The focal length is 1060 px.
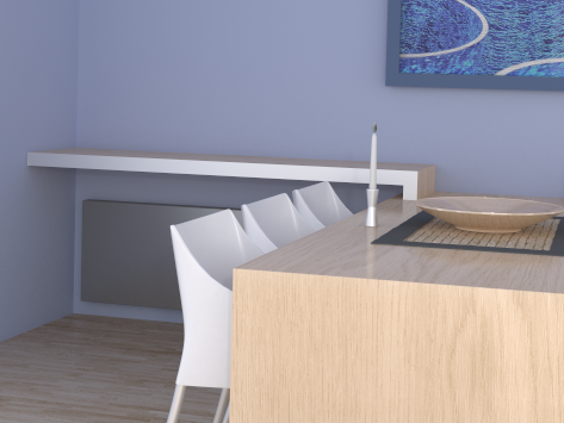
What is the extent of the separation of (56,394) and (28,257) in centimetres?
112

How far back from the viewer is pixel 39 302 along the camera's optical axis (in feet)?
16.9

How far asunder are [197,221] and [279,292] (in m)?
0.62

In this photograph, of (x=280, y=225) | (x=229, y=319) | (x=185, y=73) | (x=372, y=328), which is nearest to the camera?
(x=372, y=328)

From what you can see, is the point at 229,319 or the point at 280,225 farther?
the point at 280,225

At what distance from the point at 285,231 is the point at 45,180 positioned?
1.75 m

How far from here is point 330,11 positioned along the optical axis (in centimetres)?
489

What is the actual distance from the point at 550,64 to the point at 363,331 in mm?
2396

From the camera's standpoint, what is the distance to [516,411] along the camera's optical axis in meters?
2.47

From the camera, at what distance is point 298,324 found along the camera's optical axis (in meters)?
2.61

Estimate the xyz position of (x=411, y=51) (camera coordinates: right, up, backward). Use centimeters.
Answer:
(59, 72, -473)

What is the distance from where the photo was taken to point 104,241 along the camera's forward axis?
5.27 meters

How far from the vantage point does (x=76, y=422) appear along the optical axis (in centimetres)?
373

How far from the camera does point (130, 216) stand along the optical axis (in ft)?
17.1

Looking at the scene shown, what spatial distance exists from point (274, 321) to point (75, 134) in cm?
297

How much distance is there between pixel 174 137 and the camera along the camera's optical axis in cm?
519

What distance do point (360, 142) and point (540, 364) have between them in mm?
2571

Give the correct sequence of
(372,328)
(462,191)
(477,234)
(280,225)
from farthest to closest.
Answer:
(462,191)
(280,225)
(477,234)
(372,328)

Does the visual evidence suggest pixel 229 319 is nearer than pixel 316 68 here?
Yes

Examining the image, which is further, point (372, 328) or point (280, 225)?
point (280, 225)

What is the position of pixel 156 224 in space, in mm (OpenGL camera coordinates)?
(-606, -61, -5183)

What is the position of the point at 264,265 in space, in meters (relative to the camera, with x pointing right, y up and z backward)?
(-0.04, -0.14, -2.71)

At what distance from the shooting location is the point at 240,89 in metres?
5.07
